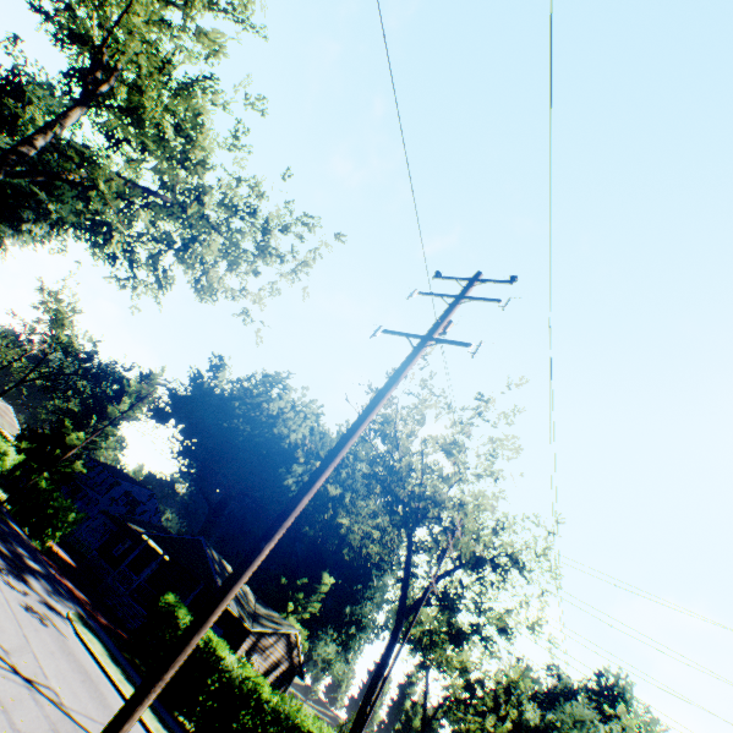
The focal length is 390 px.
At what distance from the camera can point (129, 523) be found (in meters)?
39.0

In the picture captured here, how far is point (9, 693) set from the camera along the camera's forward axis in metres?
8.58

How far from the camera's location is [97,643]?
54.9ft

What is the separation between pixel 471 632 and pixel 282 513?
30.9 metres

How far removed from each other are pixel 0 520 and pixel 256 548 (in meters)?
28.4

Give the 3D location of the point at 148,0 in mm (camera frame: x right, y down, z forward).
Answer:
(-6583, -11033, 11788)

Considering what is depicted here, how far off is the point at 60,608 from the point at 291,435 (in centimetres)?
4253

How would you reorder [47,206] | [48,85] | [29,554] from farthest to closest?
[48,85] > [47,206] > [29,554]

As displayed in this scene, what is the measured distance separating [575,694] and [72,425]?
8063 cm

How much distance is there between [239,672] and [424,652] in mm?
34682

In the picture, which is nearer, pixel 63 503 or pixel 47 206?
pixel 63 503

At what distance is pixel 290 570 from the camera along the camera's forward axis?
53.6 metres

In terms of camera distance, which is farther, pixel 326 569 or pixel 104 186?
pixel 326 569

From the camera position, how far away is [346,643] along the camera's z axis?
196 feet

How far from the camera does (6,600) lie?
1326 cm

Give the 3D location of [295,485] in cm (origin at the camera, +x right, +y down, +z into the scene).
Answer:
(-924, 1550, 5101)

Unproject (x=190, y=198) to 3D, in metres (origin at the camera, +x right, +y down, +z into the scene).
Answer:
(-8.24, -7.80, 18.28)

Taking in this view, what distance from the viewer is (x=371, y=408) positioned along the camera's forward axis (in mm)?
6766

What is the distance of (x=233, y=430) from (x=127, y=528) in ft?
59.5

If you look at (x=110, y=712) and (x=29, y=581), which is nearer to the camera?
(x=110, y=712)

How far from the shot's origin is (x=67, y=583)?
23.3m

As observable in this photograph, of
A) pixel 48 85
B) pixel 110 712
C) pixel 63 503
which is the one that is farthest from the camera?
pixel 48 85

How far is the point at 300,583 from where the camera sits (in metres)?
50.9
